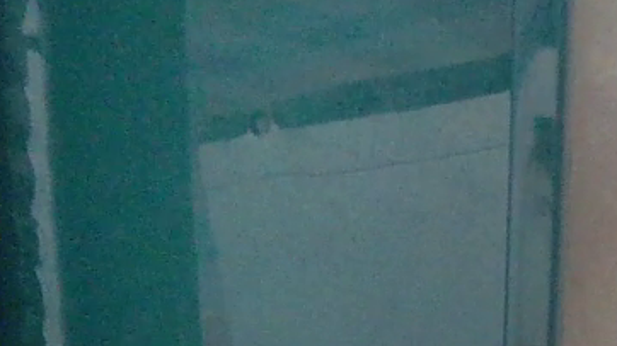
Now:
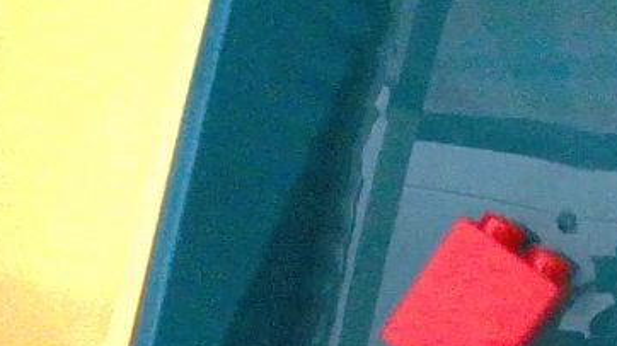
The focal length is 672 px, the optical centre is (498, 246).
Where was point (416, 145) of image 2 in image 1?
out of view
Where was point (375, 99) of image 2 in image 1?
out of view
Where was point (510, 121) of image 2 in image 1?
out of view
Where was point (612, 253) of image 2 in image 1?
out of view
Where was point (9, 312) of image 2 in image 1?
out of view
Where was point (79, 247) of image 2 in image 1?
out of view
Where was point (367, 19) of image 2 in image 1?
out of view
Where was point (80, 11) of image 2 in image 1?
out of view
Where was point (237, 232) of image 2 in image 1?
out of view
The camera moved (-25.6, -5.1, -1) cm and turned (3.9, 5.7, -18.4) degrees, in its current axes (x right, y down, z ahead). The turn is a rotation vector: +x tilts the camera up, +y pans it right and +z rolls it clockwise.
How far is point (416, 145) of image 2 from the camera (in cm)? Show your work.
Match in image 1: out of view, so can't triangulate
Depth ≈ 20.8 cm
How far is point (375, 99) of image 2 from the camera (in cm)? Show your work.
Match in image 1: out of view, so can't triangulate
Depth ≈ 20.7 cm
